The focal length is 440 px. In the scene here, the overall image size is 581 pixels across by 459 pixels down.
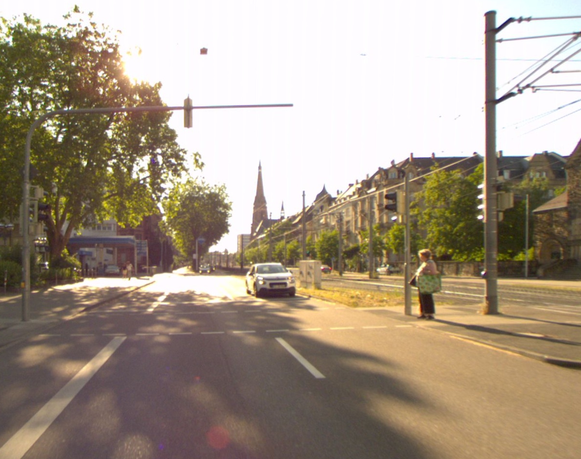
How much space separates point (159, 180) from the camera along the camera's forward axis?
34310 millimetres

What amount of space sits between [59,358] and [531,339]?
871 cm

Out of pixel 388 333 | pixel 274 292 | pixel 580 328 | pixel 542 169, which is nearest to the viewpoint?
pixel 388 333

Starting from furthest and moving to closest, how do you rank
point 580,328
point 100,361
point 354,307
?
point 354,307 → point 580,328 → point 100,361

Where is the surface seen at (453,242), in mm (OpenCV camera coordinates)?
(17057, 1820, 56991)

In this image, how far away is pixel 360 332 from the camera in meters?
10.1

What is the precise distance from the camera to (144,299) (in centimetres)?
1966

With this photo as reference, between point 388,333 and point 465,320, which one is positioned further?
point 465,320

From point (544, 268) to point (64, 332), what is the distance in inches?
1750

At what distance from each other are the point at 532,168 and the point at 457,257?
149 feet

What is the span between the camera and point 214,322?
11671 mm

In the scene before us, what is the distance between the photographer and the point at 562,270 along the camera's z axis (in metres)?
45.5

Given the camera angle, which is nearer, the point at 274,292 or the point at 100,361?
the point at 100,361

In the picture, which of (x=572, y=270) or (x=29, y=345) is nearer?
(x=29, y=345)

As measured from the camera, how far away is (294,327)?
35.7 ft

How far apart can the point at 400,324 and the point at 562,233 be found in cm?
4721

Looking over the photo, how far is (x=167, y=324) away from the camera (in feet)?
36.6

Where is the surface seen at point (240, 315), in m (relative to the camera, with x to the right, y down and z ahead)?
(-1.67, 2.61, 13.28)

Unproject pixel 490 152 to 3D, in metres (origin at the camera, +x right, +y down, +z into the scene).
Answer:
(4.51, -1.79, 12.62)

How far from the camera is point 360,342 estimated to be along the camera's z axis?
29.0 ft

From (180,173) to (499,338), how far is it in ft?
102

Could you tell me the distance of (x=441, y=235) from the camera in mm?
56705

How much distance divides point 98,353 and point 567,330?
31.3 feet
